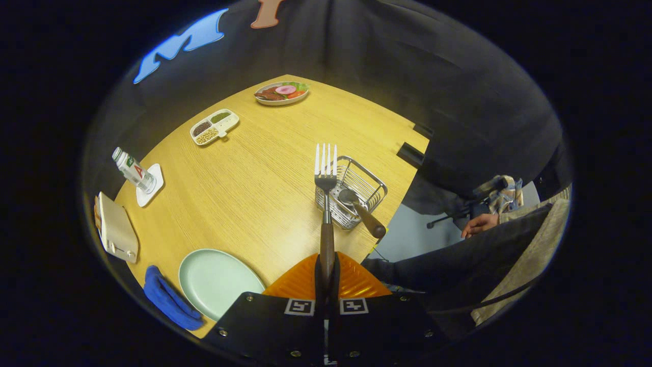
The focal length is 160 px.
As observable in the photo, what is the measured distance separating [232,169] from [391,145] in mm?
410

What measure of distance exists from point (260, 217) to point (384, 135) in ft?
1.323

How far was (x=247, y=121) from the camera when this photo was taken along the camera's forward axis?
15.79 inches

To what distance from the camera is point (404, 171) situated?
37.9 centimetres

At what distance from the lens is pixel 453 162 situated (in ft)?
2.763

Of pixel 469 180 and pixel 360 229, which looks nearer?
pixel 360 229

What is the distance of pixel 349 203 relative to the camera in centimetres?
29.0

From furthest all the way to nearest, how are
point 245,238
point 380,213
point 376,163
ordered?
point 376,163 → point 380,213 → point 245,238

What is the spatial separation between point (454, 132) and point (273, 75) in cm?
101.5

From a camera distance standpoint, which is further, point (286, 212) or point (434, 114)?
point (434, 114)

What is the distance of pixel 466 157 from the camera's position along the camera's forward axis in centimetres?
74.1

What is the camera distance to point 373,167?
367mm

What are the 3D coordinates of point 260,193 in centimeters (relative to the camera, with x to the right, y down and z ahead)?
(-13.7, 1.9, 29.7)

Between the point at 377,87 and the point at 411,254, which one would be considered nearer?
the point at 377,87

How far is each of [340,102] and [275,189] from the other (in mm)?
432

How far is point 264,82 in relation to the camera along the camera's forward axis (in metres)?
0.566

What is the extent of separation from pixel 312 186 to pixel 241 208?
14.9 centimetres

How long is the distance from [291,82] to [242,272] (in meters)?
0.719

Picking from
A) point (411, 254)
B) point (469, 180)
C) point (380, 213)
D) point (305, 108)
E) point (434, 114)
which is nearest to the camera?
point (380, 213)

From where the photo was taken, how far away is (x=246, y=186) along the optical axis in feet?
0.985

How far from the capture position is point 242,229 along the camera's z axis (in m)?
0.257

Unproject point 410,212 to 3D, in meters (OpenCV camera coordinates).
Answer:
(0.654, 0.252, 1.224)

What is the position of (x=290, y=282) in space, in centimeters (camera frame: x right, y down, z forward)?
(-2.6, 7.3, 8.7)
